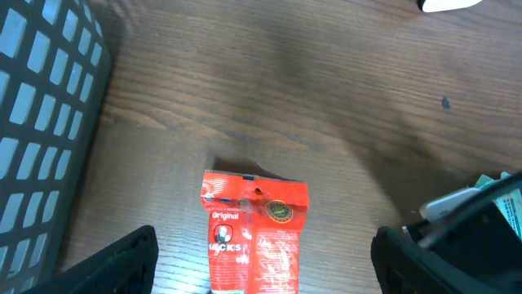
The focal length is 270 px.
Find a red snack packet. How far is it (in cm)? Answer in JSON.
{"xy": [256, 207], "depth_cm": 25.6}
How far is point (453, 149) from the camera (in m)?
0.316
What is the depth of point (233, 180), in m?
0.263
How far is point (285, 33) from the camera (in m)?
0.323
